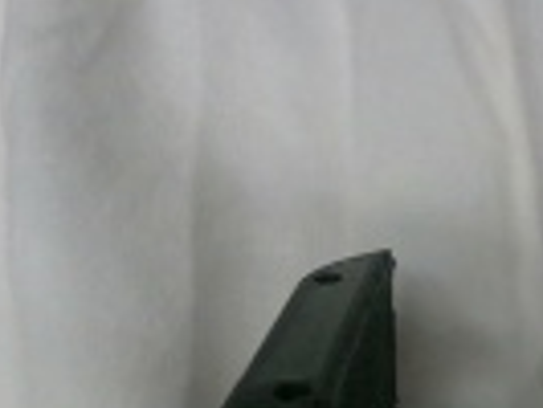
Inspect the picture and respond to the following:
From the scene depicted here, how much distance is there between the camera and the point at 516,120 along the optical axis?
138mm

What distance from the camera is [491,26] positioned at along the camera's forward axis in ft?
0.485

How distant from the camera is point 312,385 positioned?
74mm

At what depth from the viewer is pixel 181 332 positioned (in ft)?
0.466

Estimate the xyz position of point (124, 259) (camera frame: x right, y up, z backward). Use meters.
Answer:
(-0.022, -0.009, -0.150)

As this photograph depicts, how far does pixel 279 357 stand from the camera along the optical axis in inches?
3.18

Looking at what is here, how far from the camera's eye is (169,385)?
13.5 cm

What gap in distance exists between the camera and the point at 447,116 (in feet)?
0.468

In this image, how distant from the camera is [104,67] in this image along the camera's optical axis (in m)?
0.169

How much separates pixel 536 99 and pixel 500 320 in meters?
0.037

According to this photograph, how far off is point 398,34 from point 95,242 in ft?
0.198

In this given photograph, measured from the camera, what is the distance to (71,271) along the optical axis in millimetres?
151

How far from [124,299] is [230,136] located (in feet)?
0.105

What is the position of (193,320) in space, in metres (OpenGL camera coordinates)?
(-0.011, -0.018, -0.142)

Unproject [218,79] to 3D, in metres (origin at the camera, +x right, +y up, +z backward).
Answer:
(-0.008, 0.021, -0.161)

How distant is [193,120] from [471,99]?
0.047 meters
